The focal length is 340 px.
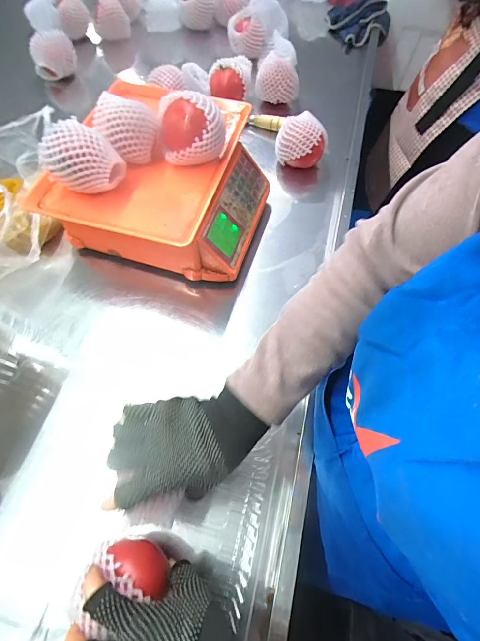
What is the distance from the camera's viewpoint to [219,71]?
67.3cm

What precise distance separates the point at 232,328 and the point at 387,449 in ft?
1.143

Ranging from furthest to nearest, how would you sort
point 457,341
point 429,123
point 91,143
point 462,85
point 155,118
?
point 429,123
point 462,85
point 155,118
point 91,143
point 457,341

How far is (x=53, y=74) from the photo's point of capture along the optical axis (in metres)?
0.735

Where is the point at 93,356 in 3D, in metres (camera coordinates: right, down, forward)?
(-0.208, 0.051, 0.482)

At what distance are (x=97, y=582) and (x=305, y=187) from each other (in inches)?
27.17

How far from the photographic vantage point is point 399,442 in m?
0.211

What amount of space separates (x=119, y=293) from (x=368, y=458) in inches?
16.84

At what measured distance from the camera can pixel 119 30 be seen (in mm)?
830

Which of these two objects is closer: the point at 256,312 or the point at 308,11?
the point at 256,312

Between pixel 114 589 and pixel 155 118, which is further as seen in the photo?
pixel 155 118

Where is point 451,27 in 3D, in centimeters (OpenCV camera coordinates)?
(46.9, -64.9, 75.3)

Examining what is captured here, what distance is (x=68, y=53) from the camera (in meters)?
0.741

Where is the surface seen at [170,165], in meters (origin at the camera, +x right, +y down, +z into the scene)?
(-0.098, -0.218, 0.480)

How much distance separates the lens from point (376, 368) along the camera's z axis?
0.809ft

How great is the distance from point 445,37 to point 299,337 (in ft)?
3.021

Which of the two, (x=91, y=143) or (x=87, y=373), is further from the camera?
(x=87, y=373)

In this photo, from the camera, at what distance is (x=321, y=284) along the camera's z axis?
331 mm

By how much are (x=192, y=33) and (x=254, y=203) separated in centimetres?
62.2

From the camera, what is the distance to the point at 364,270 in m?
0.307

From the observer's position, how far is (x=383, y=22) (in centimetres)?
88.1

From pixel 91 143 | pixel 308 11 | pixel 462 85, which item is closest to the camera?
pixel 91 143

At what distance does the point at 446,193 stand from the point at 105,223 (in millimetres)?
376
